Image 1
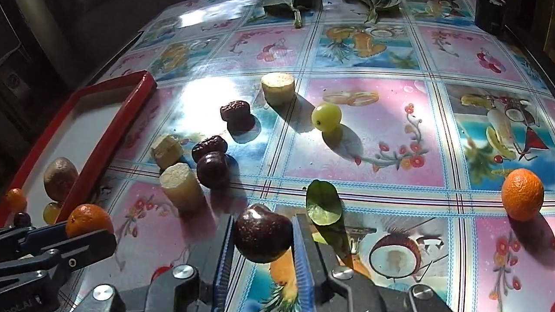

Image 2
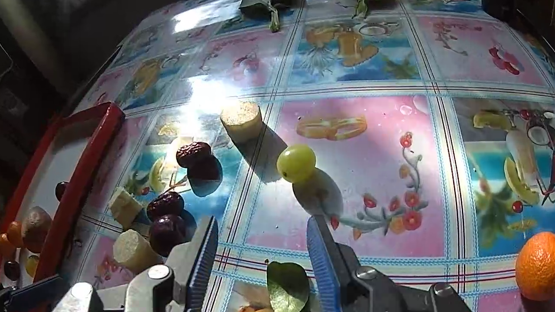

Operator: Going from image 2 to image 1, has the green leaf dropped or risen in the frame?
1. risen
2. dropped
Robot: 1.
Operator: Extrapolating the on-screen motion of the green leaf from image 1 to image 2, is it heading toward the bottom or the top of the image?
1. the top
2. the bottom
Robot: 2.
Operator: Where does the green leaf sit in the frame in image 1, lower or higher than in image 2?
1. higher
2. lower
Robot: 1.
